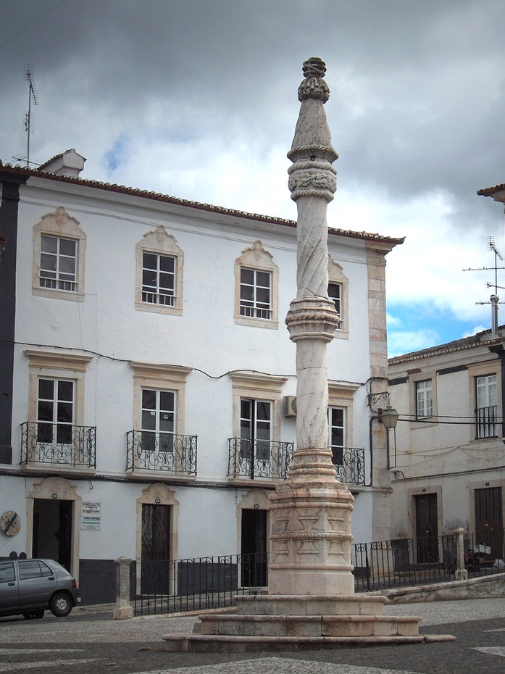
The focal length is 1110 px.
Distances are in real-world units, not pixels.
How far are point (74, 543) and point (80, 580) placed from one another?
0.76 meters

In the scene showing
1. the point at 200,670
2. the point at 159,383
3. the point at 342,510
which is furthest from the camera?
the point at 159,383

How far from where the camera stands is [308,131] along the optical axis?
48.3 ft

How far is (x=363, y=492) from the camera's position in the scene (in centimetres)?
2712

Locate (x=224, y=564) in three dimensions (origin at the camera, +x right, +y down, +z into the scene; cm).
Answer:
(-61, 487, 2374)

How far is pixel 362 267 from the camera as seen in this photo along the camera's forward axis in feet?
93.5

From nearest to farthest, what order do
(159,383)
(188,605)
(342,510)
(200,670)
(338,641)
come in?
(200,670) → (338,641) → (342,510) → (188,605) → (159,383)

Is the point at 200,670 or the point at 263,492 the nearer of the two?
the point at 200,670

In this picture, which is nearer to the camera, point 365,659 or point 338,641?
point 365,659

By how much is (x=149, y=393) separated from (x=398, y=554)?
25.6ft

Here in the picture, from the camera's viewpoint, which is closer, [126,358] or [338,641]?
[338,641]

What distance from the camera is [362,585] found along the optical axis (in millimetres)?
21319

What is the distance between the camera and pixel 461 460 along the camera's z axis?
32473mm

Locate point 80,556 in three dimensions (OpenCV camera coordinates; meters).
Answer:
(-3.63, 4.63, 23.34)

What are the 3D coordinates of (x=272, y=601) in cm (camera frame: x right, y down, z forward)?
(23, 299, 1252)

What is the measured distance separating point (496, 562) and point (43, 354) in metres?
10.9

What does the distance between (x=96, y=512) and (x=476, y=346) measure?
13326 millimetres

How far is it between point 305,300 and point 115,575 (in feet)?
36.7

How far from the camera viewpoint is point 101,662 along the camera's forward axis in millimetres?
9953

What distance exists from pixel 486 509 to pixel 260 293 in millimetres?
9703

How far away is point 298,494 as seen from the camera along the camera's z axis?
13.5 metres

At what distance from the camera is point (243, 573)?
2497 cm

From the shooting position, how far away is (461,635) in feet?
39.7
